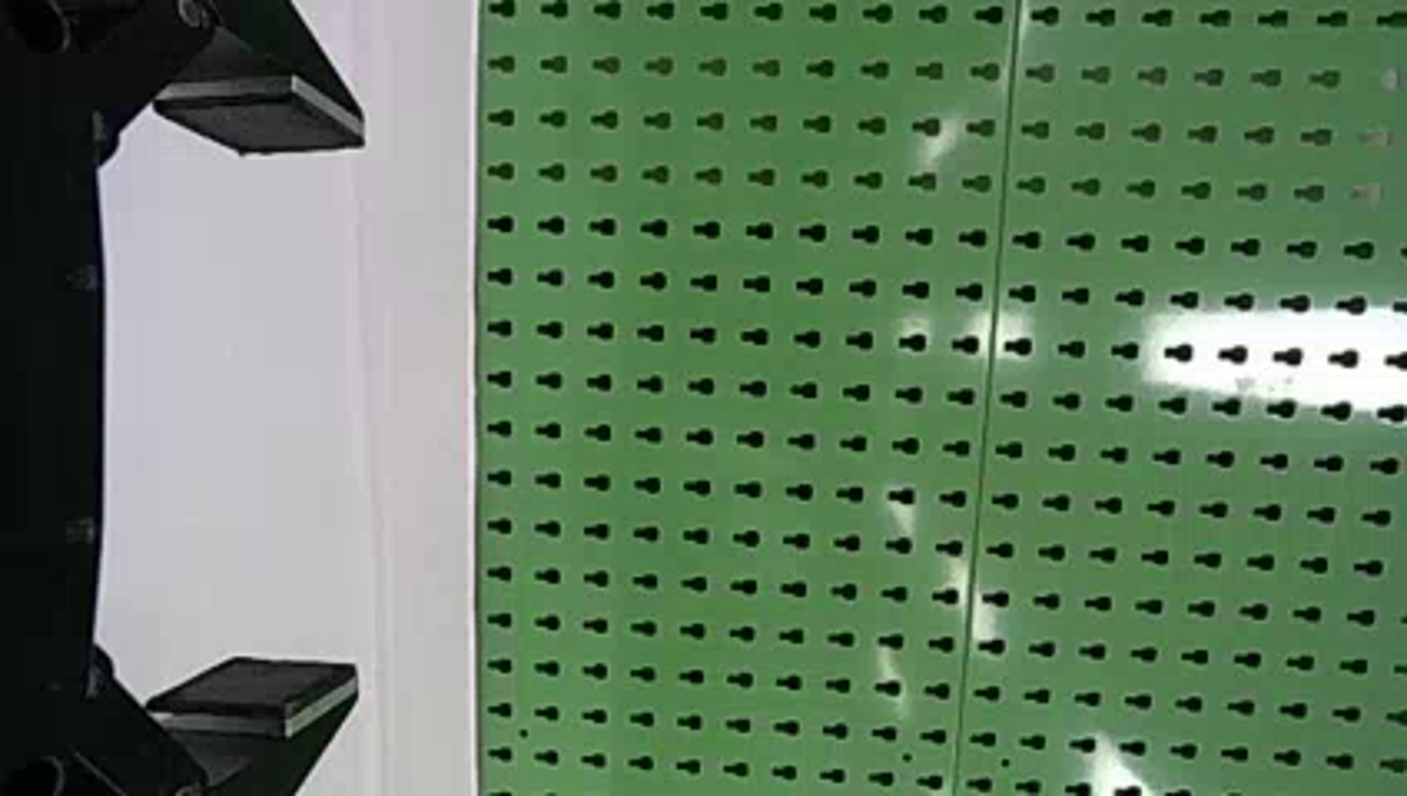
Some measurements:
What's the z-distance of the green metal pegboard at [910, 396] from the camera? ~69.2 cm.
